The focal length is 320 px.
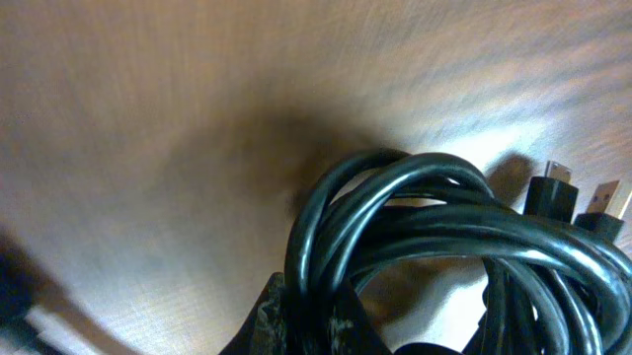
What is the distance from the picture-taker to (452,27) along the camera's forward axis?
0.350 feet

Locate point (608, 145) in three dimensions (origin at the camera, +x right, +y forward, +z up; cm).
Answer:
(11.6, 12.6, 1.3)

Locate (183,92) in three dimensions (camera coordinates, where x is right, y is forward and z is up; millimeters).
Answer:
(-41, 98, 26)

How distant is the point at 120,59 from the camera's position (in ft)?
0.307

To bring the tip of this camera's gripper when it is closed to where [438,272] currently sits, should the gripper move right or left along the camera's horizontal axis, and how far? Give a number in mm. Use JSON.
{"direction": "right", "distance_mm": 48}

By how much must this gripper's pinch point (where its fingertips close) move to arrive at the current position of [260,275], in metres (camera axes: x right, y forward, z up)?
(-0.019, 0.018, -0.001)

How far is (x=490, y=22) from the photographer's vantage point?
0.108 metres

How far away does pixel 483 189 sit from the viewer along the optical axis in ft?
0.336

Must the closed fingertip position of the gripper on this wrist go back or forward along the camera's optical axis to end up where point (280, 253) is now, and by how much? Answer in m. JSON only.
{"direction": "forward", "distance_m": 0.018}

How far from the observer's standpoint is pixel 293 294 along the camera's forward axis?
8.3 centimetres

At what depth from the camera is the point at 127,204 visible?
0.102m

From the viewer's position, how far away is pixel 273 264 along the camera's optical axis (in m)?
0.113

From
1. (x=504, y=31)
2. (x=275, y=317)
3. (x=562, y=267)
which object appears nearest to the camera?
(x=275, y=317)

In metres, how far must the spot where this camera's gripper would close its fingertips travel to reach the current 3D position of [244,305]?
0.034

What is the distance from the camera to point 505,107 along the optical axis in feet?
0.379

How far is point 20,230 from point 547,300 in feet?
0.530

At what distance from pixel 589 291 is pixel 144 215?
138 millimetres

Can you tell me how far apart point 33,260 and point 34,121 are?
0.044 metres

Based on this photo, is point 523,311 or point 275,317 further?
point 523,311

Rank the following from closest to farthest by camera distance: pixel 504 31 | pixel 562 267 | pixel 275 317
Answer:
pixel 275 317 → pixel 562 267 → pixel 504 31

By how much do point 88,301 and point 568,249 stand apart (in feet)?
0.482

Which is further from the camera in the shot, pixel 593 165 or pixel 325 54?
pixel 593 165

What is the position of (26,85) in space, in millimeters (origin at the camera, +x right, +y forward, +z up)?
(-83, 91, 27)

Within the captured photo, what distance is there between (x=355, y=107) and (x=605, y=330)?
0.335 ft

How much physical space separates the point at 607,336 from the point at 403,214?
73 millimetres

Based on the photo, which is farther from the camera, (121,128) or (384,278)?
(384,278)

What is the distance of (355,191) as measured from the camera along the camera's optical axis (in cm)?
8.8
